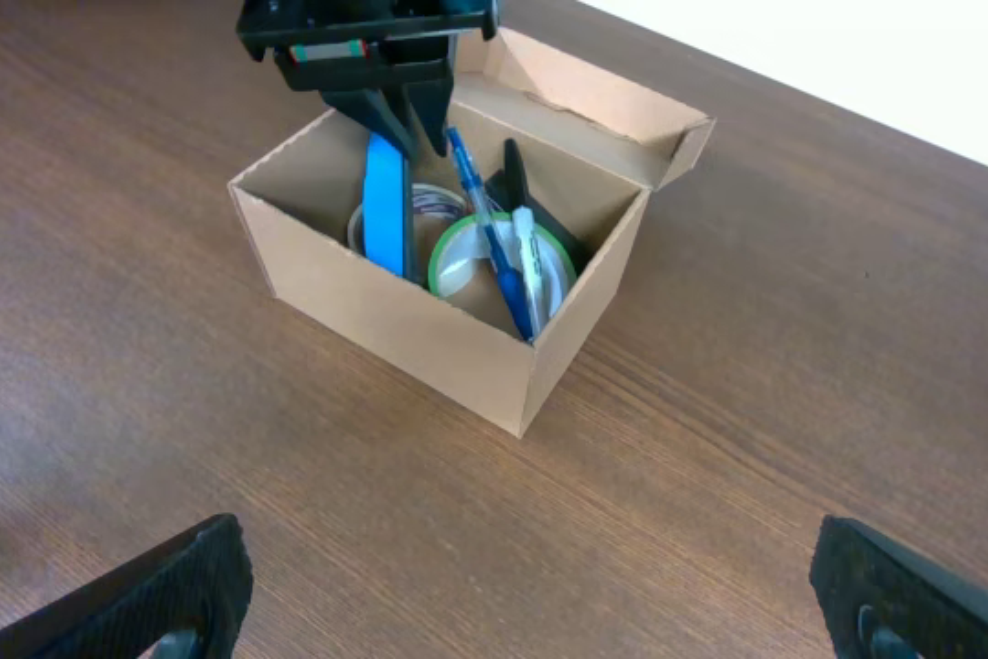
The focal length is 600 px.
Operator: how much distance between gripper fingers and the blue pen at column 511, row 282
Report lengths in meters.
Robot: 0.269 m
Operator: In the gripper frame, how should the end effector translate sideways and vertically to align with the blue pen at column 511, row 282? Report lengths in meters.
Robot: 0.017 m to the left; 0.053 m down
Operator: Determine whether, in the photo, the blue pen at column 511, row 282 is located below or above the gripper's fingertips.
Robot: above
